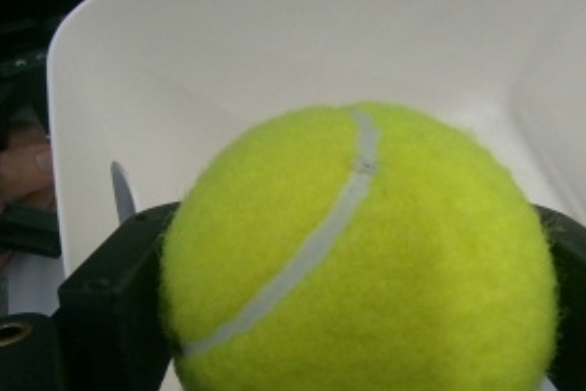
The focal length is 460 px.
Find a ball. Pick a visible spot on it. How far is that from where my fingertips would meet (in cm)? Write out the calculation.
Where the fingertips would meet: at (345, 268), depth ≈ 11.2 cm
Ball: at (357, 298), depth ≈ 6.2 cm
Ahead = object depth - fingertip depth = 6.2 - 11.2 = -5.0 cm
Right of the fingertips ≈ -0.2 cm
Down from the fingertips ≈ 0.1 cm
Distance = √(ahead² + right² + down²) = √((-5.0)² + (-0.2)² + 0.1²) = 5.0 cm
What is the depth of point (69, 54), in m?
0.18
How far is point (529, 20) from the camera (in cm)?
26.7
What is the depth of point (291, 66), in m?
0.25
